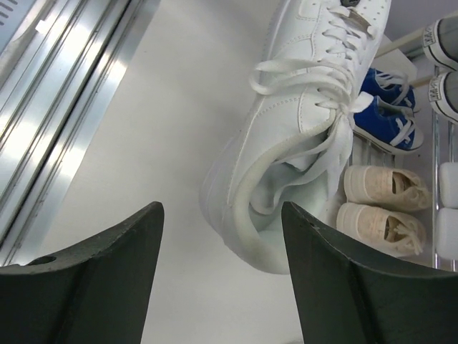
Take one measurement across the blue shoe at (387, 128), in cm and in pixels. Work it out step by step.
Actual size ≈ 8.4 cm
Edges: (378, 146), (398, 111)
Size in pixels = sqrt((398 - 378)^2 + (146 - 111)^2) = 40 px
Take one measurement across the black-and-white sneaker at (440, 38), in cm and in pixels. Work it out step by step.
Actual size ≈ 7.1 cm
Edges: (440, 19), (440, 66)
Size in pixels = 66 - 19 = 47 px
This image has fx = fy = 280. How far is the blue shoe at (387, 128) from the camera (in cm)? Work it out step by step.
Depth = focal length * actual size / size in pixels = 280 * 8.4 / 40 = 58.8 cm
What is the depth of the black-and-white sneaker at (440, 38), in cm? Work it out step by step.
Depth = focal length * actual size / size in pixels = 280 * 7.1 / 47 = 42.3 cm
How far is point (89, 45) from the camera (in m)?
0.384
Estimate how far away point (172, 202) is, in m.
0.425
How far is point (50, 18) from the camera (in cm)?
36.3
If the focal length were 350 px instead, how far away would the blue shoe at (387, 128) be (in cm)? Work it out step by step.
Depth = focal length * actual size / size in pixels = 350 * 8.4 / 40 = 73.5 cm
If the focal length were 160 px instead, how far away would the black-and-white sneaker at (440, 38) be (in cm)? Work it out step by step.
Depth = focal length * actual size / size in pixels = 160 * 7.1 / 47 = 24.2 cm
